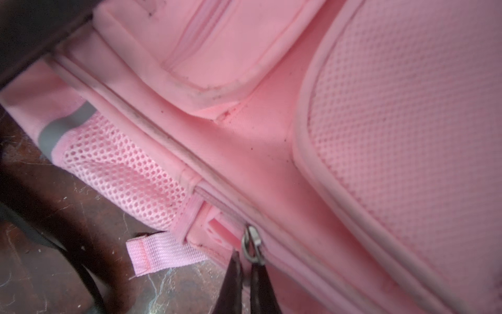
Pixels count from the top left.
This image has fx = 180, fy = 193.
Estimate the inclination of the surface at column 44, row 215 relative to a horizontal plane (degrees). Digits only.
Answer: 0
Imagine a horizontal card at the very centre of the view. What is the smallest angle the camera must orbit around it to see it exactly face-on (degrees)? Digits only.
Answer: 8
